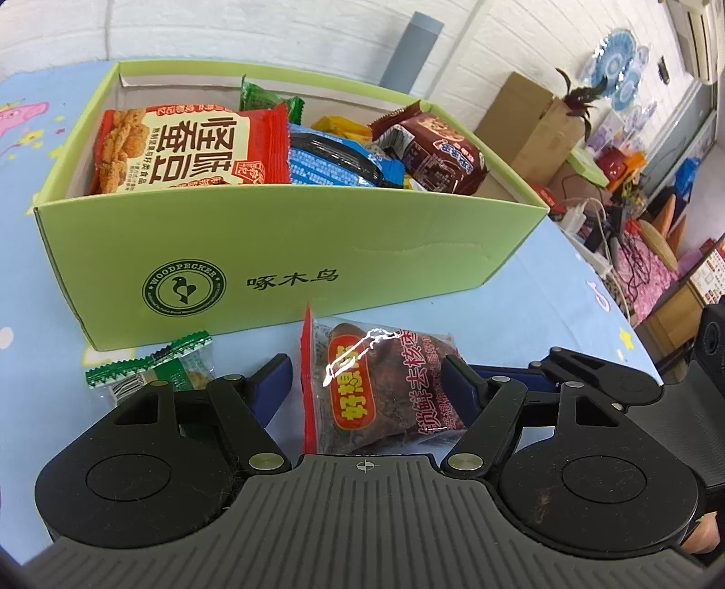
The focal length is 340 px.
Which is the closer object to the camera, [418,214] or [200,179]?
[200,179]

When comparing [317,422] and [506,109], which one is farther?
[506,109]

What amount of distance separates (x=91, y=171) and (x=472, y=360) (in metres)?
0.25

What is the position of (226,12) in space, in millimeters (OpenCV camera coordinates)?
(-229, -433, 370)

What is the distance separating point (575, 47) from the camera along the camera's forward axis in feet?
2.22

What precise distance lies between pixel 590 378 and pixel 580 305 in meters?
0.23

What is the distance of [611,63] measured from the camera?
763 mm

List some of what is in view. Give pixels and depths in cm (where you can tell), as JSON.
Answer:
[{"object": "desk", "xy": [558, 290], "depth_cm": 34.6}, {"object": "clear date packet", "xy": [385, 385]}, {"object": "green box", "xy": [290, 254], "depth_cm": 13.8}]

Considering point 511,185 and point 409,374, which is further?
point 511,185

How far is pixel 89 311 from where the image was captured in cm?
10.2

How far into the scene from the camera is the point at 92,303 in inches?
3.94

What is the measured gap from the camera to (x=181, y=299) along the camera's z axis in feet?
0.41

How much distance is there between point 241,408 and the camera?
0.260 ft

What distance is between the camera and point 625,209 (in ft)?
2.46

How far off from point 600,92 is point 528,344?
2.718 ft

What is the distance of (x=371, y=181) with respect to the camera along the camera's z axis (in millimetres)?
179

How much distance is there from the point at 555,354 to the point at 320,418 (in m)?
0.16

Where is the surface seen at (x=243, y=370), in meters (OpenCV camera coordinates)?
(-0.062, 0.042, 0.154)
